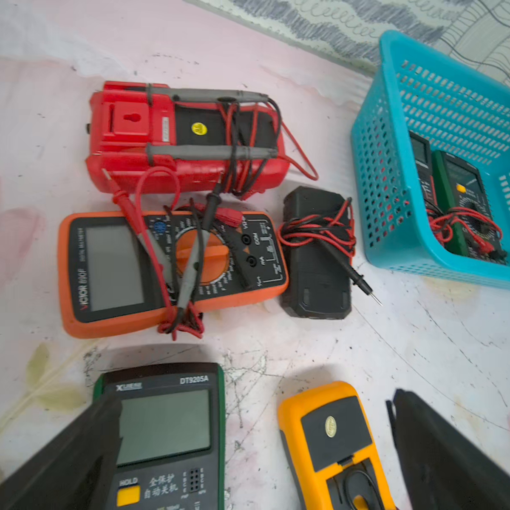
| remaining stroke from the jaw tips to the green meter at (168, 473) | 0.040 m. |
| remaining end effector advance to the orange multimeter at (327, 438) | 0.070 m. |
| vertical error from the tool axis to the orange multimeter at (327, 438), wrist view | Down 0.131 m. |
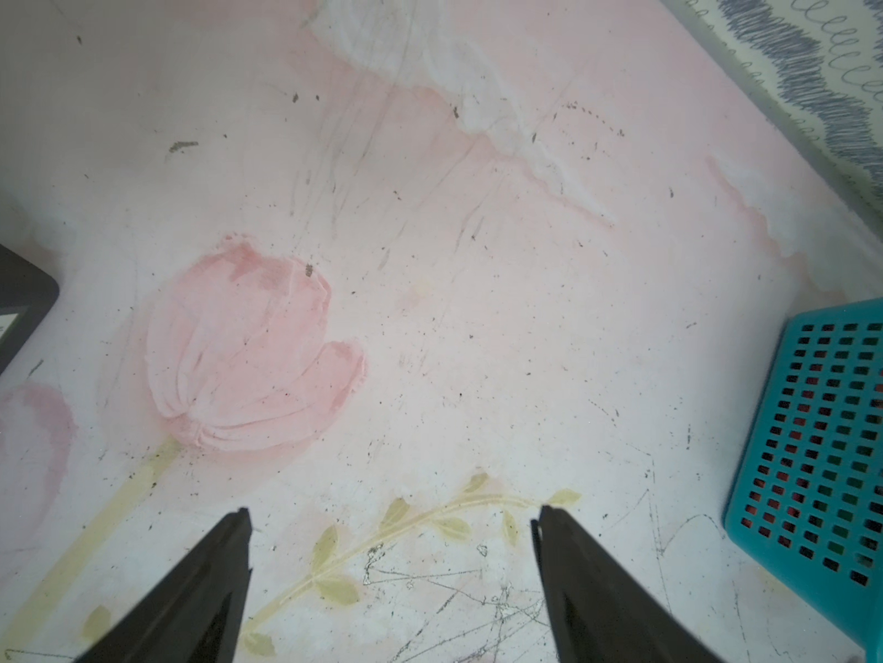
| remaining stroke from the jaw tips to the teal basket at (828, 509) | 0.118 m. |
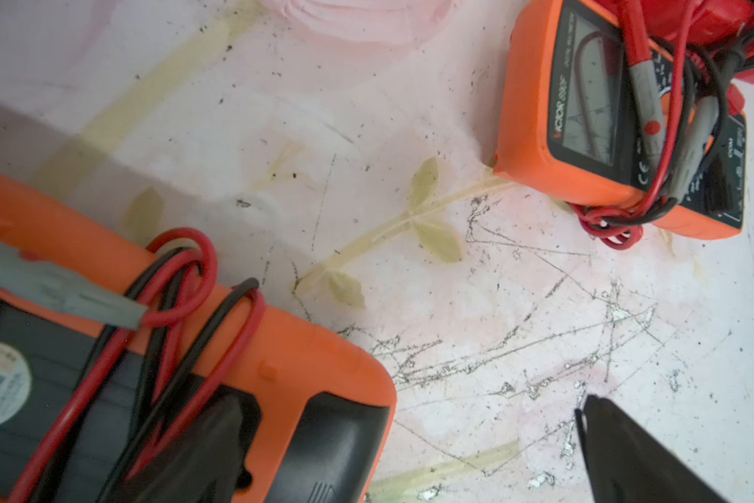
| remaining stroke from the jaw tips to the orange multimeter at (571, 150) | 0.085 m. |
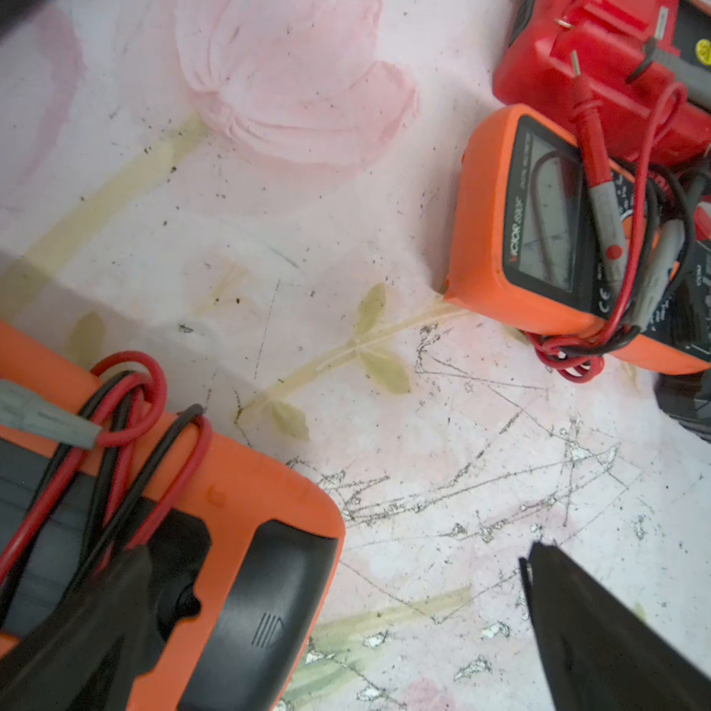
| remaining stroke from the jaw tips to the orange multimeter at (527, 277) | 0.092 m. |
